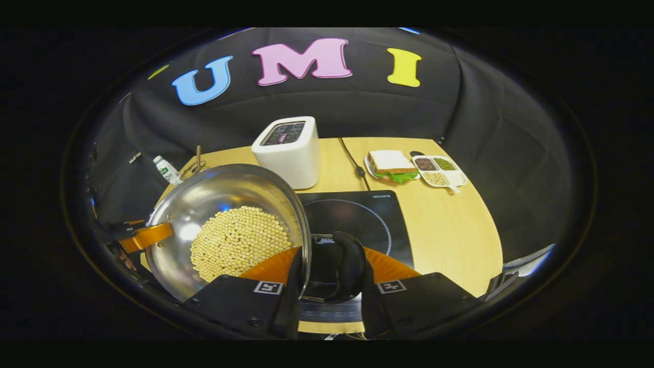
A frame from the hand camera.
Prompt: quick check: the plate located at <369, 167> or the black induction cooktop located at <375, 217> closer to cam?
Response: black induction cooktop

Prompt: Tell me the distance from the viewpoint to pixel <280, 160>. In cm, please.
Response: 29.0

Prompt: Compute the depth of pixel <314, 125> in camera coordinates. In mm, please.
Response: 344

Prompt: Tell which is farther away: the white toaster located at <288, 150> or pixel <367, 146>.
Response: pixel <367, 146>

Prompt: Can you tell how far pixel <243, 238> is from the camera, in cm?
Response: 17.9

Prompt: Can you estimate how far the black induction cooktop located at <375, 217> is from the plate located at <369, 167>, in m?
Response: 0.181

